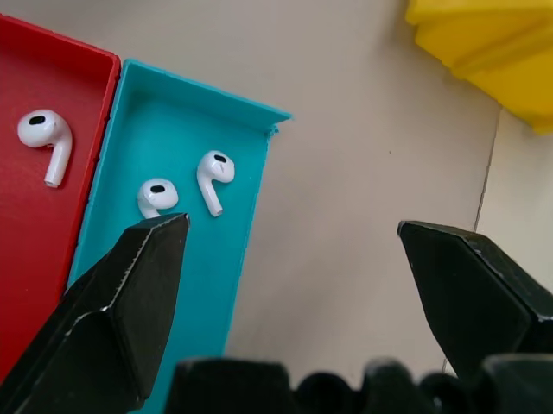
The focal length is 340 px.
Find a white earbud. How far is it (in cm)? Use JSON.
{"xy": [158, 191], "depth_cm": 16.2}
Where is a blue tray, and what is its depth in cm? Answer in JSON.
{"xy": [169, 118], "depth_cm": 16.9}
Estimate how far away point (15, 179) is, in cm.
14.7
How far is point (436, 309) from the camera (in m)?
0.084
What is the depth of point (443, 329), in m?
0.081
